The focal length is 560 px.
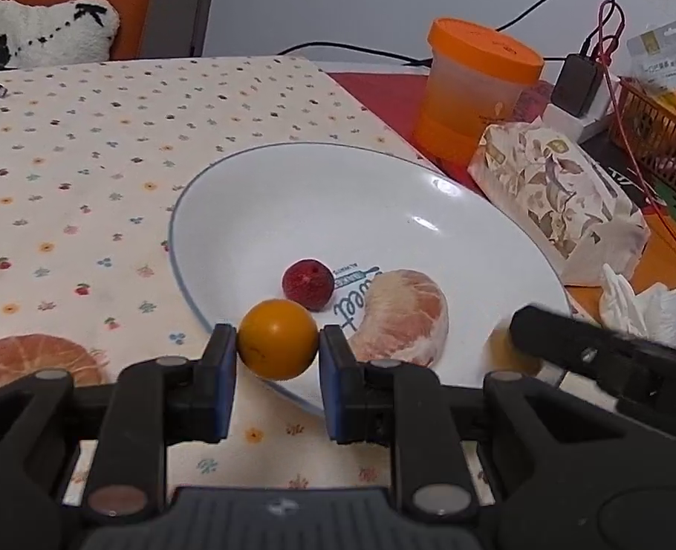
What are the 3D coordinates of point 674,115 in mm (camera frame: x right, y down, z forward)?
(392, -167, 533)

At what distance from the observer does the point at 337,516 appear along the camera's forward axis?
62 millimetres

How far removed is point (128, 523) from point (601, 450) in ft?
0.21

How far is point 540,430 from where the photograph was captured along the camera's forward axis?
0.08 m

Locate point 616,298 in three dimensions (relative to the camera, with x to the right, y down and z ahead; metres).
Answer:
(0.166, 0.018, 0.300)

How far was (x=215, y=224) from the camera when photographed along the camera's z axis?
258 millimetres

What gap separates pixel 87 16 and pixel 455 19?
48.1 centimetres

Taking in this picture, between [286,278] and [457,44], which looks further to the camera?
[457,44]

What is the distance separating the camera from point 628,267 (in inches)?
14.17

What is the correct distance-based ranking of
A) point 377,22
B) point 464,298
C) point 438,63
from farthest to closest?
point 377,22
point 438,63
point 464,298

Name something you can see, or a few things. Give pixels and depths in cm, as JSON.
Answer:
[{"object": "red fruit", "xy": [307, 284], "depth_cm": 24.8}, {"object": "orange-lidded jar", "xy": [480, 91], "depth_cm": 39.8}, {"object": "tissue pack", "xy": [561, 187], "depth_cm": 33.5}, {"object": "red basket", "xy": [673, 143], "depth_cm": 55.1}, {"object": "white plate", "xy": [361, 187], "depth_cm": 32.1}, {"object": "peeled pomelo segment", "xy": [407, 315], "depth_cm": 24.8}]

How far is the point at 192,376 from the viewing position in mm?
108

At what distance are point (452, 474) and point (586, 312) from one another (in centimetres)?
28.2

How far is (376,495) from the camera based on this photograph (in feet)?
0.22

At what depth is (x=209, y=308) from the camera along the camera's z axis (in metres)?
0.21

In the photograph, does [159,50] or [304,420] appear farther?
[159,50]

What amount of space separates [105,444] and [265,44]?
146.4 centimetres

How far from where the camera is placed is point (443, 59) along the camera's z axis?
0.40 metres
